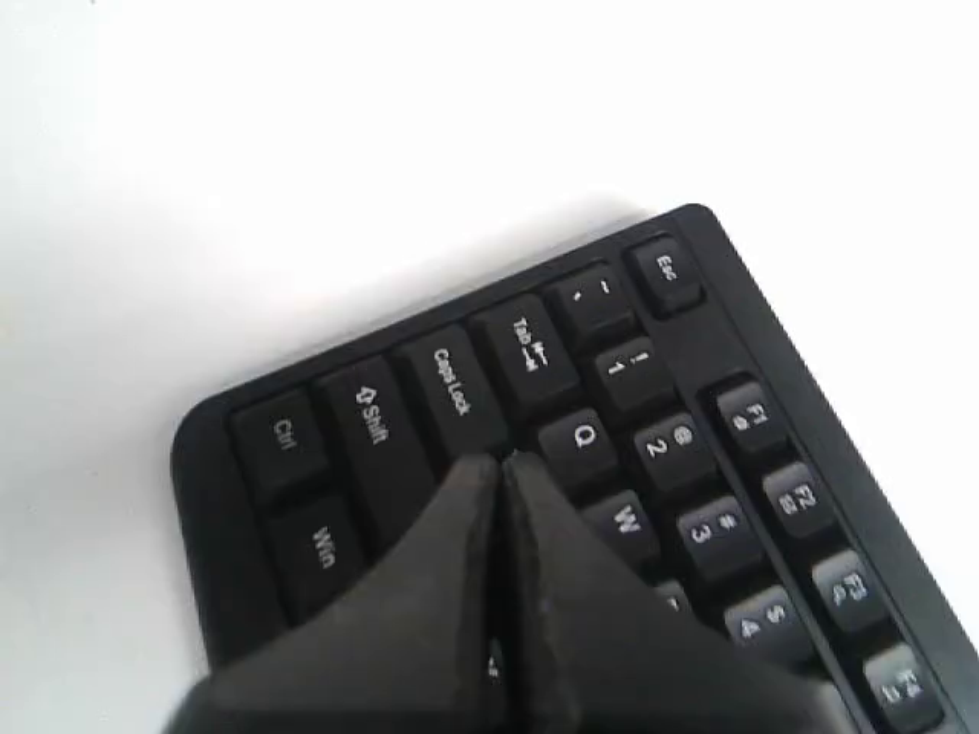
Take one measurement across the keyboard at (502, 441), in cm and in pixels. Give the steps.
True size ≈ 14.7 cm
Edges: (194, 411), (871, 477)
Size in pixels = √((871 - 194)² + (477 - 411)²) = 680 px
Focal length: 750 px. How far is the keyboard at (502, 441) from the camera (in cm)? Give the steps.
Distance = focal length × true size / size in pixels = 750 × 14.7 / 680 = 16.2 cm
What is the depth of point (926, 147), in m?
0.21
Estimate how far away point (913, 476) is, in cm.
18.5
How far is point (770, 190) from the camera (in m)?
0.21
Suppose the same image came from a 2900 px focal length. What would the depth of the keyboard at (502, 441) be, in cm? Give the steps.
Distance = focal length × true size / size in pixels = 2900 × 14.7 / 680 = 62.7 cm
